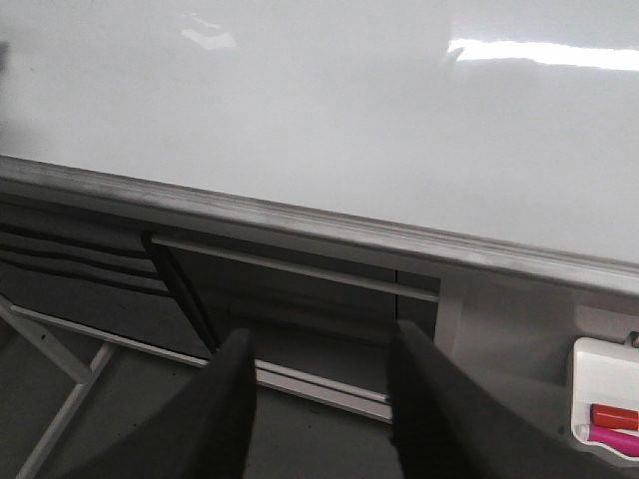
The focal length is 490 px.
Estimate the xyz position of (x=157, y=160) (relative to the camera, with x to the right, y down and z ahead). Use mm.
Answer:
(-126, -52, 372)

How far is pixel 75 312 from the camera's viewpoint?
738 millimetres

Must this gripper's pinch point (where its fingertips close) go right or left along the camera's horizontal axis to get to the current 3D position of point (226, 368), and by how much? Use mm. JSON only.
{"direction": "left", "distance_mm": 19}

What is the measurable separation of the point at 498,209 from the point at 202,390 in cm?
25.1

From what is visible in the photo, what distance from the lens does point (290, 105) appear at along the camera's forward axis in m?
0.324

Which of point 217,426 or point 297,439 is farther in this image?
point 297,439

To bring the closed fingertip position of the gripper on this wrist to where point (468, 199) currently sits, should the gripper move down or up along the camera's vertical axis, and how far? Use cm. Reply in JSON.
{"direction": "up", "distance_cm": 5.0}

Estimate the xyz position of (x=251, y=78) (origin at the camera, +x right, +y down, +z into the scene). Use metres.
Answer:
(-0.048, -0.101, 0.328)

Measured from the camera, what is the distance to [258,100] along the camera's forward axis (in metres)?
0.331

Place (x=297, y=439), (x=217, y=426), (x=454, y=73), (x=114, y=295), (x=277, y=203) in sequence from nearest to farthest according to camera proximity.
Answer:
(x=217, y=426) → (x=454, y=73) → (x=277, y=203) → (x=114, y=295) → (x=297, y=439)

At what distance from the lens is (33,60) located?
382 mm

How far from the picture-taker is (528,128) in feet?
0.909

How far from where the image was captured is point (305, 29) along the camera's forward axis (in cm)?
30.5

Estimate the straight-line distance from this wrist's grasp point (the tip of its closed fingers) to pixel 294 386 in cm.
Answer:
61.1

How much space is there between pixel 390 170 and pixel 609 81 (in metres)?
0.126

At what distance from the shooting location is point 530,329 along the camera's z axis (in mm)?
413

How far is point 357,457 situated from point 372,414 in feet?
1.388

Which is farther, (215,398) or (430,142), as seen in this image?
(430,142)

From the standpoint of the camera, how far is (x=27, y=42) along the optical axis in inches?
14.93

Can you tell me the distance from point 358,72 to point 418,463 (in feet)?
0.824

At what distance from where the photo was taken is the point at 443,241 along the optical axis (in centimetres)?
31.5

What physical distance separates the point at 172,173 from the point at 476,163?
220mm

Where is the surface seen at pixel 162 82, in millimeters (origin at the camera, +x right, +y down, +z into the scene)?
(-115, -105, 352)

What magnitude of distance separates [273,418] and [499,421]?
1.107 m

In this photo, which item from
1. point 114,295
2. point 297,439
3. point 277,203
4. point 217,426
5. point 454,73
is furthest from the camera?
point 297,439

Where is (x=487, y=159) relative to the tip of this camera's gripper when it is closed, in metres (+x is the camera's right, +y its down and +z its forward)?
(0.096, -0.073, 0.173)

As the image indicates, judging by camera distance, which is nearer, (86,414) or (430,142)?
(430,142)
